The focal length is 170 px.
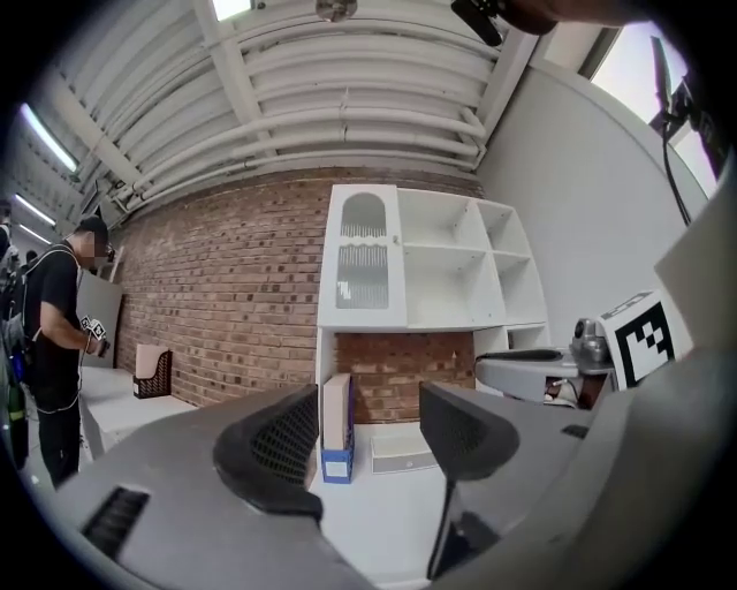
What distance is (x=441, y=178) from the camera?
125.6 cm

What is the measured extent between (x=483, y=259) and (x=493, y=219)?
409mm

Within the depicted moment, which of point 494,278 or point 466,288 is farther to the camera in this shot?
point 466,288

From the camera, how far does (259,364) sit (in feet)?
2.629

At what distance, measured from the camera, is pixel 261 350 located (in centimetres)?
82.3

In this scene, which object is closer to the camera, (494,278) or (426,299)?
(494,278)

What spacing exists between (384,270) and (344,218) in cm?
28.5

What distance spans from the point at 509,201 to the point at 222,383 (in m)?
2.209

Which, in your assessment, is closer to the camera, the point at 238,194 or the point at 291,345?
the point at 291,345

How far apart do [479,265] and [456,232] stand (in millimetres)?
314

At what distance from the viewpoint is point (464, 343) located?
869 millimetres

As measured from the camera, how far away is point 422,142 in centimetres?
97.5

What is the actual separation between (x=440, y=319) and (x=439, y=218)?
0.578 metres

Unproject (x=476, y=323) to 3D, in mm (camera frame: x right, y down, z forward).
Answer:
(401, 110, 588)

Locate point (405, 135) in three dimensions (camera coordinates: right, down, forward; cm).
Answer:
(25.8, -111.9, 95.8)

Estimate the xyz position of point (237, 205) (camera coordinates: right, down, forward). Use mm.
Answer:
(-1041, -701, 1096)

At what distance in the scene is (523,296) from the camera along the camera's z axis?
2.420ft

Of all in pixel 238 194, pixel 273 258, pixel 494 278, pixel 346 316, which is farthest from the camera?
pixel 238 194

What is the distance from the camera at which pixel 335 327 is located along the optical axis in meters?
0.585

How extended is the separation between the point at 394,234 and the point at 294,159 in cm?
117.2

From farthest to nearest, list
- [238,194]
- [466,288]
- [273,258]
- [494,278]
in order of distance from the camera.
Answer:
[238,194] > [273,258] > [466,288] > [494,278]

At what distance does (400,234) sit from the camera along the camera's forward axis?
0.662 meters

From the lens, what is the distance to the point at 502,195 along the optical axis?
102.6 centimetres
